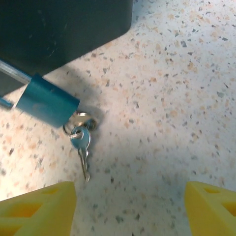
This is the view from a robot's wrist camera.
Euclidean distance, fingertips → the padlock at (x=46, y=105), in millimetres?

58mm

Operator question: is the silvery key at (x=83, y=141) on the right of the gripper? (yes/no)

no

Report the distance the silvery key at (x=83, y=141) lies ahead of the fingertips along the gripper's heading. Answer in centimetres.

2.4cm

